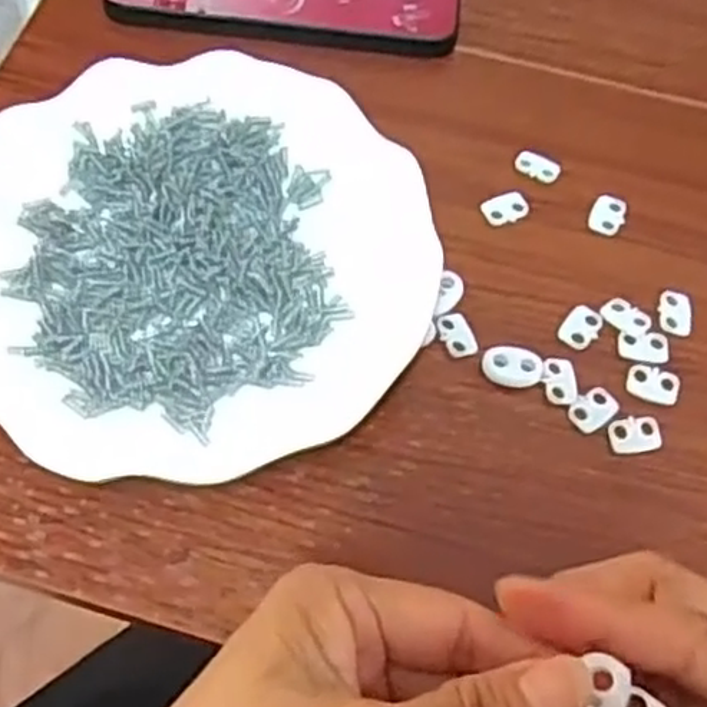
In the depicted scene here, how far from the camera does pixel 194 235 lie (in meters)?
0.361

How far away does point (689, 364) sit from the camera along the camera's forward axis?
1.185 ft

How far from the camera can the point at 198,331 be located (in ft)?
1.127

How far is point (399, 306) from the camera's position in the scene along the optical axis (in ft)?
1.138

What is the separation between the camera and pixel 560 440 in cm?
34.5

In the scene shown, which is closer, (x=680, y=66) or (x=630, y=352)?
(x=630, y=352)

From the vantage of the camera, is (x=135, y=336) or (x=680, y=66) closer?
(x=135, y=336)

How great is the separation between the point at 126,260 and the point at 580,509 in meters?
0.193

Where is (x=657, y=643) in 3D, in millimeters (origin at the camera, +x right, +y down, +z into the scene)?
(74, 70, 229)

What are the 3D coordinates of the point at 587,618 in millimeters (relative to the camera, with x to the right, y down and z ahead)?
(58, 65, 232)

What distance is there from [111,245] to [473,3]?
223 mm

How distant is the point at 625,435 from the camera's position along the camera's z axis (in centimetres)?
34.5

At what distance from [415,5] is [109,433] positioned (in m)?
0.250

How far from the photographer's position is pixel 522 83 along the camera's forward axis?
0.429 metres

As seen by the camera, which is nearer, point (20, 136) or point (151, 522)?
point (151, 522)

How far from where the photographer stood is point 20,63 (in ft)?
1.364

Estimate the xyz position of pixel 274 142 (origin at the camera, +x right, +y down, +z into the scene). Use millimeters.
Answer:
(-33, -88, 384)

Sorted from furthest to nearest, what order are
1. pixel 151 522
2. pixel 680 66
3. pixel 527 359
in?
pixel 680 66 > pixel 527 359 > pixel 151 522

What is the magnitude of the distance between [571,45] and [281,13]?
13.9 centimetres

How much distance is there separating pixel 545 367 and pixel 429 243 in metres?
0.065

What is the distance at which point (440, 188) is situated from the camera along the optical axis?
39.5 cm

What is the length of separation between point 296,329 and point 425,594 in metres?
0.135

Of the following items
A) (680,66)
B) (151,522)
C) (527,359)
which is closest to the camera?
(151,522)
